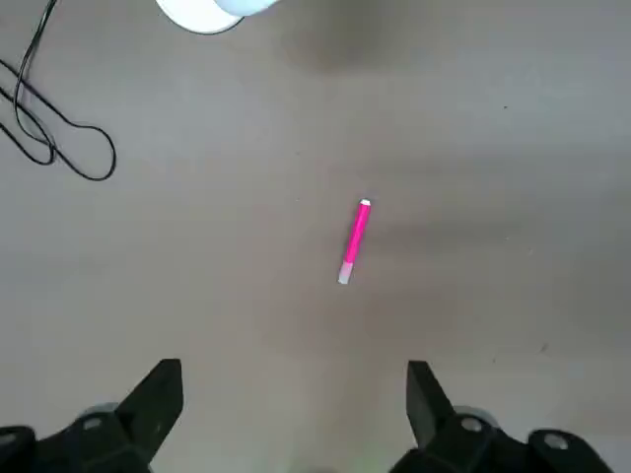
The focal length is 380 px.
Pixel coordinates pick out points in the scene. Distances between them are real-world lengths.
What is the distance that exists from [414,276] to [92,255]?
0.499m

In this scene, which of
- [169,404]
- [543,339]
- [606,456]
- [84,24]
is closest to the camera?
[169,404]

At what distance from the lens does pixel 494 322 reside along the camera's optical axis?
62.0 cm

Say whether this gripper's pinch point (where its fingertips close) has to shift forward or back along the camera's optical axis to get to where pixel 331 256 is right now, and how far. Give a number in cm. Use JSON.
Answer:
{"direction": "forward", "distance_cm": 43.1}

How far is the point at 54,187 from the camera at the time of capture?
55.7 centimetres

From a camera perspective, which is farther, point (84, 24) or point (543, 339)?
point (543, 339)

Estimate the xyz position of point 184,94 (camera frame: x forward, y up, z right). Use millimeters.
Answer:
(527, 205, -183)

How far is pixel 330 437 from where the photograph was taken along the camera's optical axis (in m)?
0.671

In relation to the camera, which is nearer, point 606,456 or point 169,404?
point 169,404

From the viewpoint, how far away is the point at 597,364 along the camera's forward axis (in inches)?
25.26

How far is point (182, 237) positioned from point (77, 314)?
0.724ft

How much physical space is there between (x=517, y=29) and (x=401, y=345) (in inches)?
19.27

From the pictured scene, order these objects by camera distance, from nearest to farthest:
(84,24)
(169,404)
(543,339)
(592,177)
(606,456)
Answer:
1. (169,404)
2. (84,24)
3. (592,177)
4. (543,339)
5. (606,456)

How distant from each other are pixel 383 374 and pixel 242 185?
38.5 centimetres

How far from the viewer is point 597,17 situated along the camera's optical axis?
50.9 centimetres

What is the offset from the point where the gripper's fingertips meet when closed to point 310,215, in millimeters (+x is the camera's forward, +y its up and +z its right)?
(415, 90, -2)

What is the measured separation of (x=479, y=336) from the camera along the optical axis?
625mm

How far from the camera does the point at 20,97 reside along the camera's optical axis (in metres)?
0.526

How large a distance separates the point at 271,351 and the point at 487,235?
1.271 feet

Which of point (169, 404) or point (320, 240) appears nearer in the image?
point (169, 404)

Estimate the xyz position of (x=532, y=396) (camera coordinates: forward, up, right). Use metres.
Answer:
(0.656, -0.268, 0.373)

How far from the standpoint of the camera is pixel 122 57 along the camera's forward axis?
0.514 metres

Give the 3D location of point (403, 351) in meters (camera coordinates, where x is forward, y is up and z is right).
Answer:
(0.630, -0.180, 0.143)

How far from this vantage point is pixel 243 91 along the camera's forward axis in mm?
527

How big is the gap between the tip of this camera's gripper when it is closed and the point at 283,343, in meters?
0.484

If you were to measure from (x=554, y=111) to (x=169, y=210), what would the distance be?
1.886 ft

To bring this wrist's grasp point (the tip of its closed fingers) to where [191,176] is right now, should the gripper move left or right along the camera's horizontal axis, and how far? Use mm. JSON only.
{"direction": "left", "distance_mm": 174}
